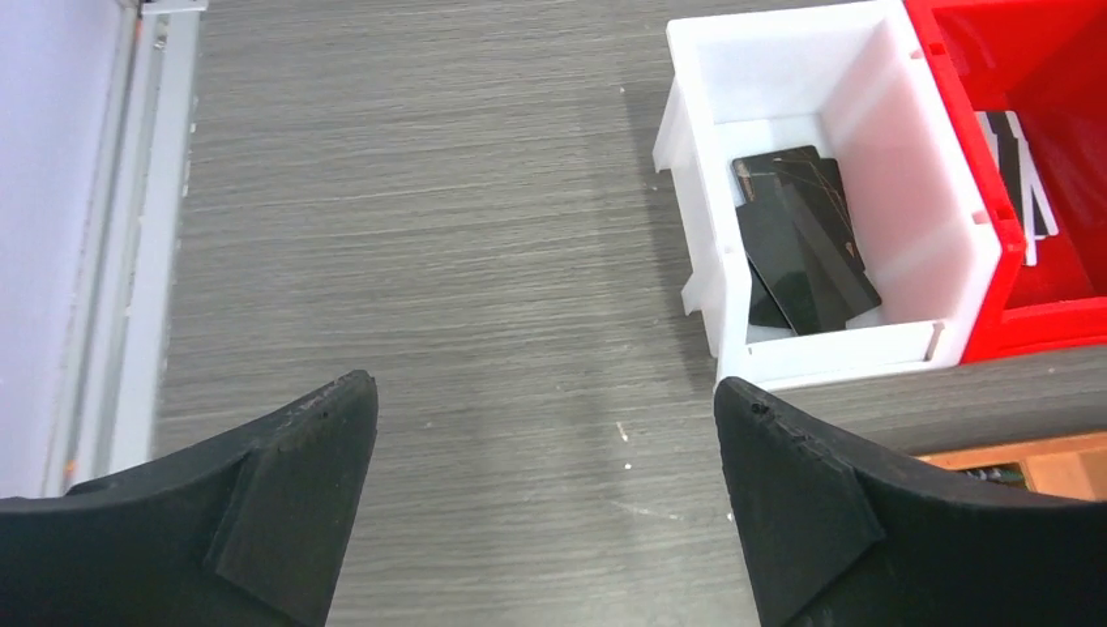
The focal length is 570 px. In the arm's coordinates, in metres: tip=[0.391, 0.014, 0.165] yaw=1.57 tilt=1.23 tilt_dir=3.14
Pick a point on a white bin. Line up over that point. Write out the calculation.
White bin: pixel (796, 77)
Where the gripper would land: (550, 453)
Error right in the picture ~ 0.139 m
Error up in the picture ~ 0.200 m
Picture right, in the arm's axes = (cos(yaw), sin(yaw)) = (cos(1.57), sin(1.57)) = (0.001, 1.000)
Picture up, in the arm's axes = (-sin(yaw), cos(yaw)) = (-1.000, 0.001)
Move = error right * picture right + error up * picture up = 0.139 * (0.001, 1.000) + 0.200 * (-1.000, 0.001) = (-0.200, 0.139) m
Goal = tip + move = (0.391, 0.014) + (-0.200, 0.139) = (0.191, 0.153) m
Length of the move = sqrt((-0.200)**2 + 0.139**2) = 0.244 m
Lined up before moving (within 0.02 m)? 0.244 >= 0.02, so no
